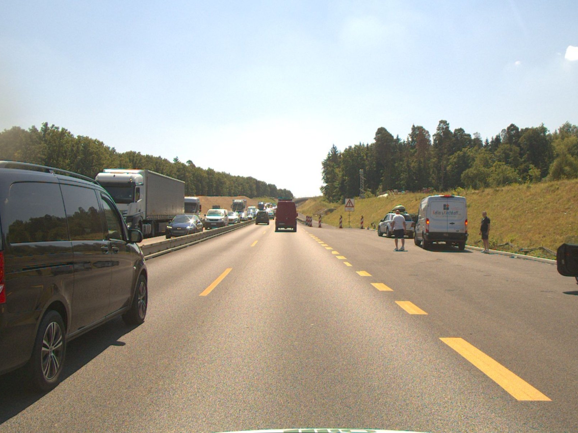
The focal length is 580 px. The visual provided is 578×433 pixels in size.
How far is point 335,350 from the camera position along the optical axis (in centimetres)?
682

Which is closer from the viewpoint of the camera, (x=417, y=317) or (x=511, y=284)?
(x=417, y=317)

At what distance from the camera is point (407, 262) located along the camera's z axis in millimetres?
19732

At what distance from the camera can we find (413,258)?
21.4 m

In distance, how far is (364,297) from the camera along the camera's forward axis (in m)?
11.4

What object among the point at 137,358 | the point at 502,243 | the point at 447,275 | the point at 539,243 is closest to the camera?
the point at 137,358

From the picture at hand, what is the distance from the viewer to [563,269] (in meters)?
12.9

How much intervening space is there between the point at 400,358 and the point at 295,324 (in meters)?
2.16

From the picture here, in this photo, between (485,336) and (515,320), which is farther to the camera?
(515,320)

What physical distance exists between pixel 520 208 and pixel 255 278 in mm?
23662

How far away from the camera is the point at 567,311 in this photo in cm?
981

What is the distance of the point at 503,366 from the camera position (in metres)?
6.05

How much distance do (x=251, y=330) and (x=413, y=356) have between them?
238cm

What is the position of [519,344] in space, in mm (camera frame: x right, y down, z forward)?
(2824, 1500, 7107)

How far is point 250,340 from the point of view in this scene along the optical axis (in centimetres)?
722

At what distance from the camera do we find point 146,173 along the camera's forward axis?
35371 millimetres

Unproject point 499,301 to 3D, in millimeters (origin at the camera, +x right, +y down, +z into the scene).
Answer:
(3983, 1531, 10955)

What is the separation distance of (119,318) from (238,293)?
4.55 m

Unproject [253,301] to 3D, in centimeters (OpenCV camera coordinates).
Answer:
(-63, 147, 1053)

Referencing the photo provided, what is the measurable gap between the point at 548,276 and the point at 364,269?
16.4ft

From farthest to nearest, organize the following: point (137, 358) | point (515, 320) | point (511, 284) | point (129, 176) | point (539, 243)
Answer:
point (129, 176), point (539, 243), point (511, 284), point (515, 320), point (137, 358)

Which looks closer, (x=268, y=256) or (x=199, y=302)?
(x=199, y=302)

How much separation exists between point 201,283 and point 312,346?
23.5 feet
